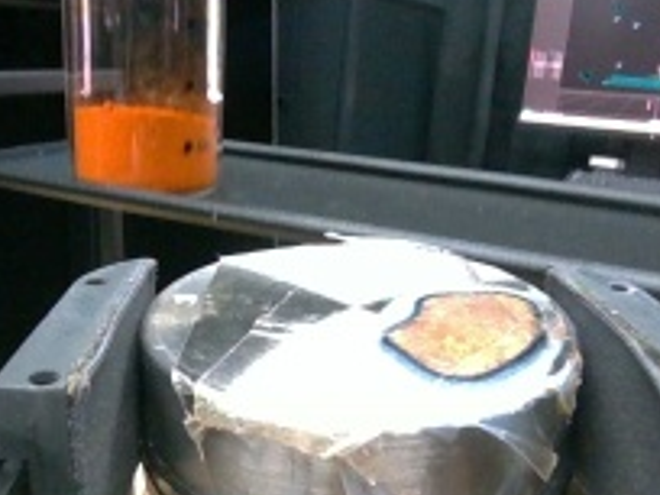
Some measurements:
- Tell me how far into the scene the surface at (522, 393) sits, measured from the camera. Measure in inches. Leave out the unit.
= 3.0
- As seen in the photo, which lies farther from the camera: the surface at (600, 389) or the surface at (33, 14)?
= surface at (33, 14)
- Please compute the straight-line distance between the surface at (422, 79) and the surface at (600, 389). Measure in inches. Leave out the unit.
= 73.8
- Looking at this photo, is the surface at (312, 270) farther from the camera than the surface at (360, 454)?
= Yes
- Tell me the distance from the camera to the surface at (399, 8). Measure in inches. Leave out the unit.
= 66.1
